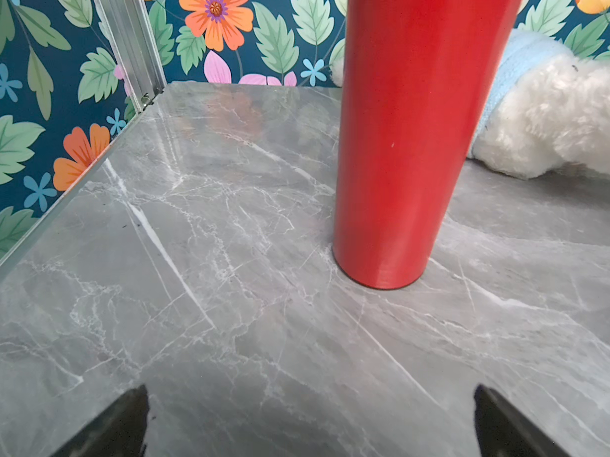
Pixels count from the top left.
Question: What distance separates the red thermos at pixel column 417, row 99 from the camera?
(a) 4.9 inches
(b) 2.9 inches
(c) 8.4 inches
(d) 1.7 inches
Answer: a

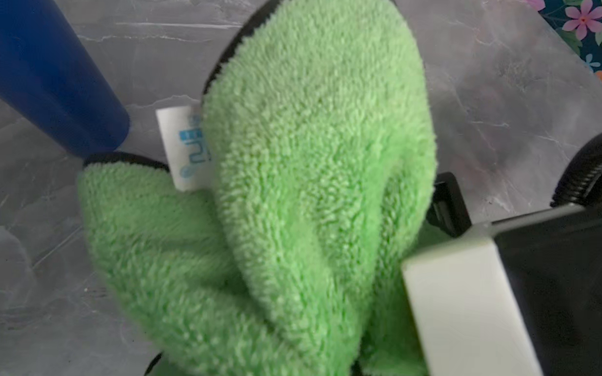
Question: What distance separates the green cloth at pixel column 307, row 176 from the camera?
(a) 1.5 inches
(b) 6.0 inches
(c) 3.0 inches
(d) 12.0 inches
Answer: c

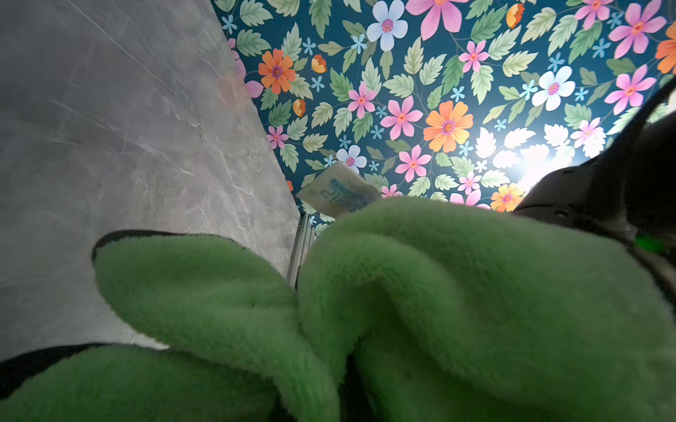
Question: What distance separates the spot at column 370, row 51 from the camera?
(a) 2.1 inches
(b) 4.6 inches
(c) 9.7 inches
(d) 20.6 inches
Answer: d

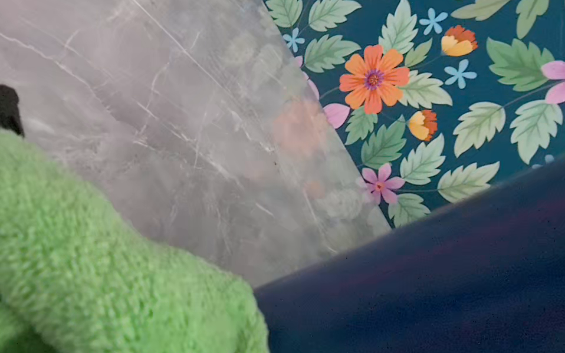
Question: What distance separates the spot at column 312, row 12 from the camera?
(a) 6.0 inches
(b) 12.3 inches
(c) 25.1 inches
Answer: c

